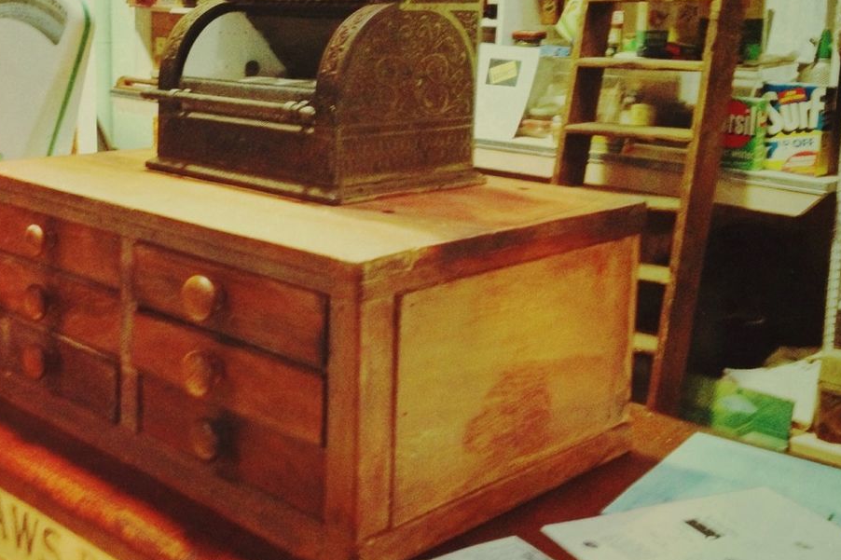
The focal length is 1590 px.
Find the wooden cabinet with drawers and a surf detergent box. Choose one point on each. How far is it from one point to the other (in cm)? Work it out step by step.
Wooden cabinet with drawers: pixel (312, 343), depth ≈ 207.3 cm
Surf detergent box: pixel (799, 127), depth ≈ 392.1 cm
Offset across the image ≈ 131.7 cm
Depth offset = 392.1 - 207.3 = 184.8 cm
Distance = sqrt(offset across the image^2 + depth offset^2) = sqrt(131.7^2 + 184.8^2) = 226.9 cm
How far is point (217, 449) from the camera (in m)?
2.16
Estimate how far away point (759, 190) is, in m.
3.94
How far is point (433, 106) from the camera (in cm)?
232.0
